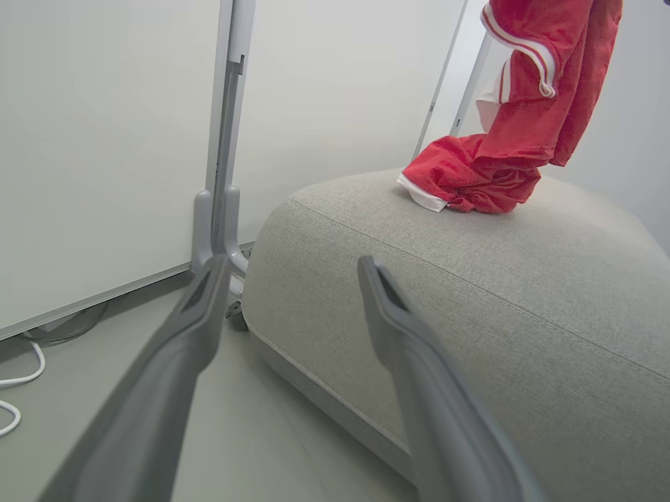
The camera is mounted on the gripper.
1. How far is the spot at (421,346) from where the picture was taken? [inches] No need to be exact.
3 inches
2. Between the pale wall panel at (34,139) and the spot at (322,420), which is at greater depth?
The spot at (322,420)
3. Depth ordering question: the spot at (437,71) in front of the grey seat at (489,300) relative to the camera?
No
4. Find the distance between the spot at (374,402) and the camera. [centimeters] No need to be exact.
42 centimeters
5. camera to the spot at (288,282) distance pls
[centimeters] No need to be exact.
46 centimeters
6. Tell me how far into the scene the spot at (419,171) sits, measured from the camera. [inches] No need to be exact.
18 inches
